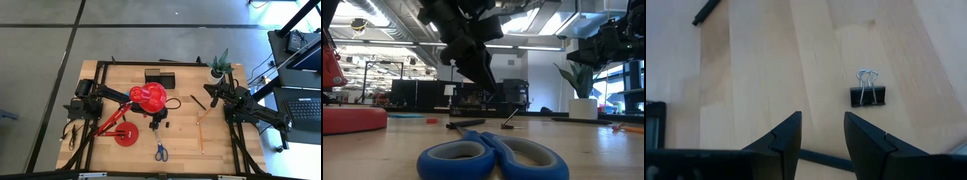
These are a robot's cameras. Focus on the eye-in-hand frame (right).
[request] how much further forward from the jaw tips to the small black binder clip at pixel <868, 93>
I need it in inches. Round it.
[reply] 2 inches
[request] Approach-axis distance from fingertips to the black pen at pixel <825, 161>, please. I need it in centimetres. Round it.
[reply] 3 centimetres
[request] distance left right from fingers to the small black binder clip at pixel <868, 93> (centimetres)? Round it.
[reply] right by 5 centimetres
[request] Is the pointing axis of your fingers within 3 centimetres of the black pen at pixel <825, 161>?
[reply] no
